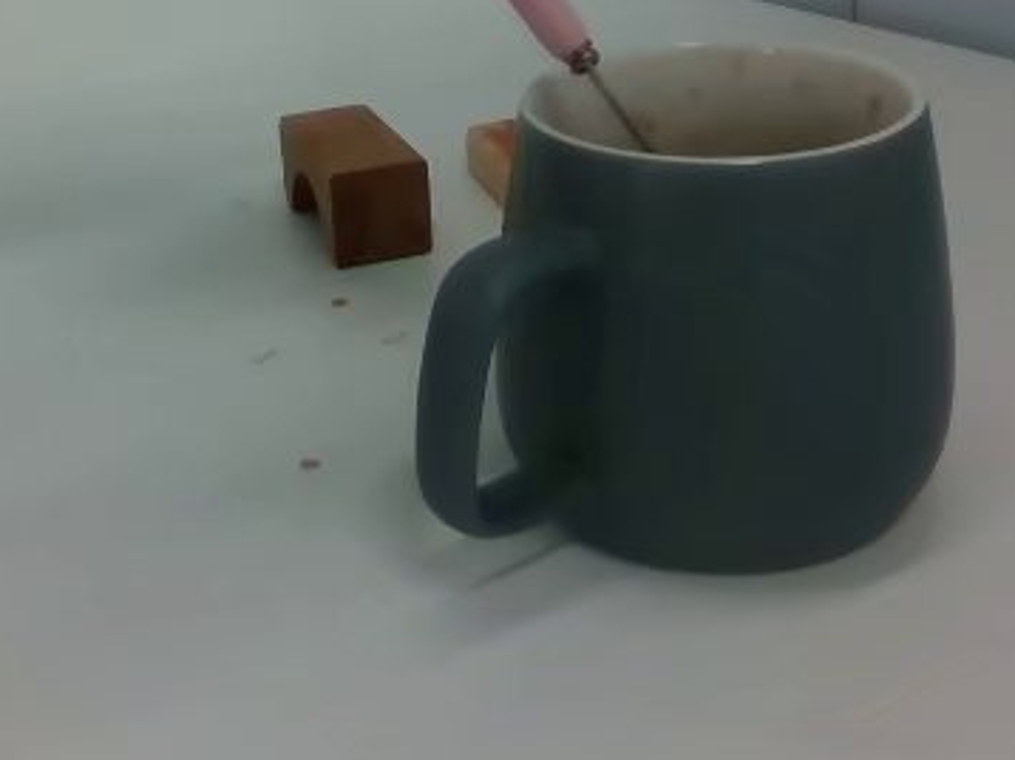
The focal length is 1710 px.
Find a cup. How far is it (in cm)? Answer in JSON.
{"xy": [715, 313], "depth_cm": 32.0}
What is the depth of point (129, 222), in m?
0.552
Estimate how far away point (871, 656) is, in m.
0.318
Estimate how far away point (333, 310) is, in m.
0.477
